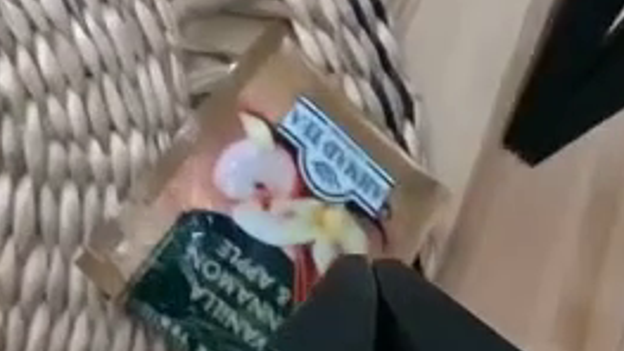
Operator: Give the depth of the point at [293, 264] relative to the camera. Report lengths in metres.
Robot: Around 0.172 metres
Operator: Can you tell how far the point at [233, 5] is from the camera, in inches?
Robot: Around 7.3 inches
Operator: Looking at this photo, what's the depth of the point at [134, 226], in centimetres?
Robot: Around 16.0 centimetres
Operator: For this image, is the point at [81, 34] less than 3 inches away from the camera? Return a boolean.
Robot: False
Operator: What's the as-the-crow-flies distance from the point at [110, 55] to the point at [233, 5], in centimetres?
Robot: Around 3.5 centimetres
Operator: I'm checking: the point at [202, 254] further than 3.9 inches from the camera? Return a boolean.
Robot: True
